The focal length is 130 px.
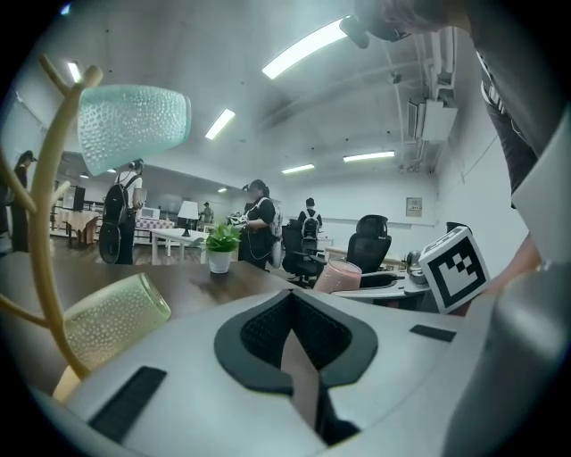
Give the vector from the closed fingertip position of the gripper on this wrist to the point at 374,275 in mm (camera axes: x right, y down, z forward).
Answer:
(143, 33, 93)

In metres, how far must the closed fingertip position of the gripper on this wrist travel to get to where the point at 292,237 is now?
1.868

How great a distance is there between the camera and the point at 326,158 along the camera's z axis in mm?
4050

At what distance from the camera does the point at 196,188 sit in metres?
4.564

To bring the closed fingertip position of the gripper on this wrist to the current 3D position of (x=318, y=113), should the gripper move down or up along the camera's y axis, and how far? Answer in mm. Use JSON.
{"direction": "up", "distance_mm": 2526}

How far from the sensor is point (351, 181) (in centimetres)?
437.4

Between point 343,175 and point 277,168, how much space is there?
256.0cm

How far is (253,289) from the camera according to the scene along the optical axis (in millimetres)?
448

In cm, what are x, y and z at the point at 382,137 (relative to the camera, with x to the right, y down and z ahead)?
(236.3, -219.0, 259.3)

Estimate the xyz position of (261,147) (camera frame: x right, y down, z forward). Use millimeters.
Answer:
(-826, -2517, 3959)

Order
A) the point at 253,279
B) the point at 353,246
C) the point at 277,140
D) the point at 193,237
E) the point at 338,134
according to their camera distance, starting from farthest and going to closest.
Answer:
the point at 277,140 → the point at 338,134 → the point at 193,237 → the point at 353,246 → the point at 253,279

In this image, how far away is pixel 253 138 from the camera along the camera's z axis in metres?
3.549

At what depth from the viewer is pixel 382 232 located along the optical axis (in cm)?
92.8

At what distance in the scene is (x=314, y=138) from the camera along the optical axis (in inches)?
129.01

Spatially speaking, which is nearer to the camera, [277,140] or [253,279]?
[253,279]

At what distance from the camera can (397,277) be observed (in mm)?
162

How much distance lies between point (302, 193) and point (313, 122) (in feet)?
10.090

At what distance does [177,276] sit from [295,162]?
16.251 ft

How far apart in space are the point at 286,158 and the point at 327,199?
2125mm

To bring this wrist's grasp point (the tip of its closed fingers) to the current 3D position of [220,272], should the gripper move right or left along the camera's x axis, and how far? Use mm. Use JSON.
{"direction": "left", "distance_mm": 295}

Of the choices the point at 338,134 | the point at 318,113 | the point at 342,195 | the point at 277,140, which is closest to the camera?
the point at 318,113

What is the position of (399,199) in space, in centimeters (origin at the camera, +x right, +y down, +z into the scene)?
(345.0, -80.6, 342.4)

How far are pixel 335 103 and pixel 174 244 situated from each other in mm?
5091

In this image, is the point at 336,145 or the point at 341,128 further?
the point at 336,145

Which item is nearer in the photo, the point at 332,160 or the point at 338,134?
the point at 338,134

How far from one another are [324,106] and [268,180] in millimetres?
3744

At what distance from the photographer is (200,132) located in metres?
3.116
